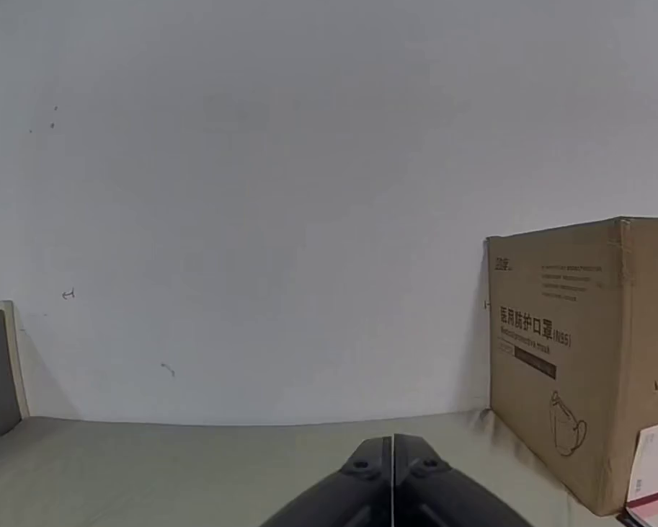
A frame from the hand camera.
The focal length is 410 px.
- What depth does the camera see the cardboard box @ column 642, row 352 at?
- Somewhere near 481 mm.
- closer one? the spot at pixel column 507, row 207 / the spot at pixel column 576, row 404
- The nearer one is the spot at pixel column 576, row 404.
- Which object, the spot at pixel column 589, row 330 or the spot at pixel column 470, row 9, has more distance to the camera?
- The spot at pixel column 470, row 9 is further away.
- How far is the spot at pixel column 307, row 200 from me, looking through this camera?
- I'd estimate 1111 mm.
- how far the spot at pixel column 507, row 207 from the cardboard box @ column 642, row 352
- 680 mm or so.
